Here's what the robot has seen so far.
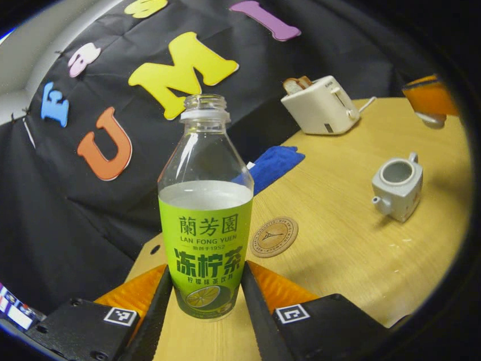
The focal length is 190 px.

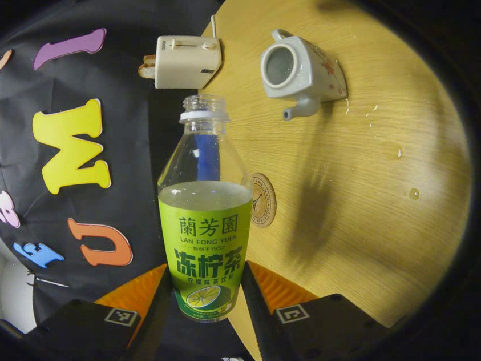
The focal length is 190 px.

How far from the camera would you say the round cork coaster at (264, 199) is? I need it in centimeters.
Looks like 33.3 cm.

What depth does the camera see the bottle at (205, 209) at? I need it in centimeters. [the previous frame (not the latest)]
Estimated at 8.8 cm.

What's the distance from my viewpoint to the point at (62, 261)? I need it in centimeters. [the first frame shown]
39.1 cm or so.

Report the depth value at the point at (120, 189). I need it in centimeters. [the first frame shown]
60.6 cm or so.

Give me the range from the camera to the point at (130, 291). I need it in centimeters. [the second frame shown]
Estimated at 7.5 cm.

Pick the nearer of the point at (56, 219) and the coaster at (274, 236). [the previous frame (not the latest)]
The coaster at (274, 236) is closest.

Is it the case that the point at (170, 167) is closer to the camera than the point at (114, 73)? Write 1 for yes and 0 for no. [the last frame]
1

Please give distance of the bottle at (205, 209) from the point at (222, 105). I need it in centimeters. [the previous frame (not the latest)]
I get 7.0 cm.

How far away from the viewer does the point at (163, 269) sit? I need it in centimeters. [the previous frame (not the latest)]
The depth is 11.4 cm.

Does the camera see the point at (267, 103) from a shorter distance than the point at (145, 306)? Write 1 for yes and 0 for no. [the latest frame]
0

